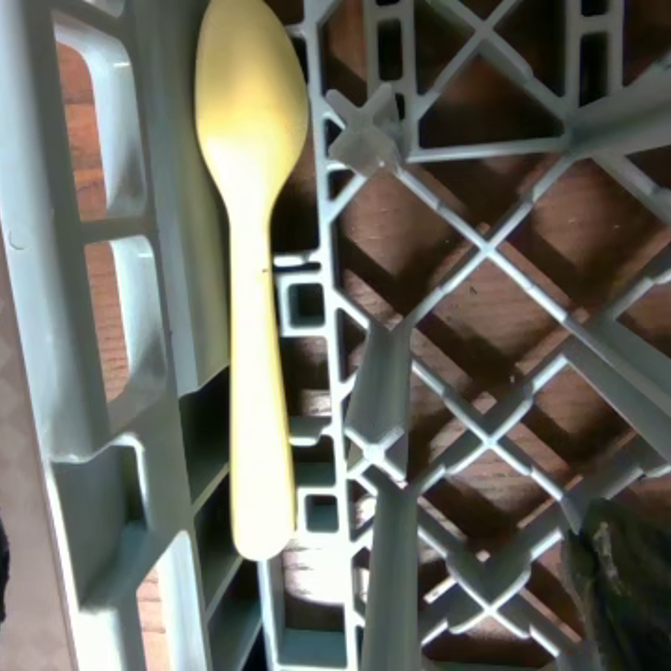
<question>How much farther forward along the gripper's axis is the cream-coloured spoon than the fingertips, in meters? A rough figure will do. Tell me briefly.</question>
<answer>0.09 metres.</answer>
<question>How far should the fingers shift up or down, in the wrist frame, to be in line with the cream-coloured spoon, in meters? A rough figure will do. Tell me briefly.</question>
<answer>A correction of 0.06 metres up.</answer>
